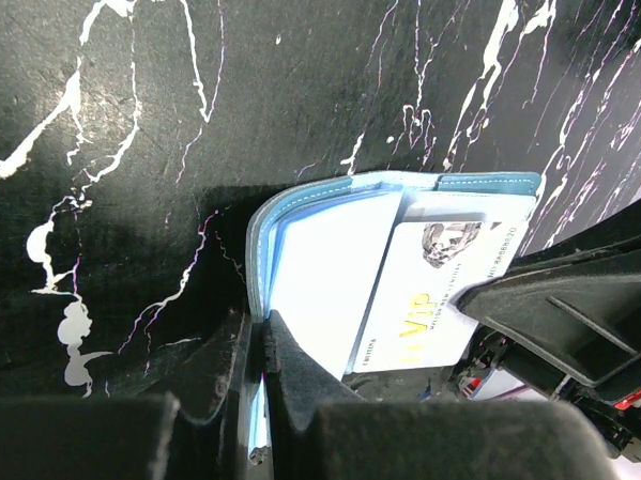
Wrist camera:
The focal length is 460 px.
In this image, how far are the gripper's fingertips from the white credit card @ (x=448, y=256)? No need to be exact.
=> 85 mm.
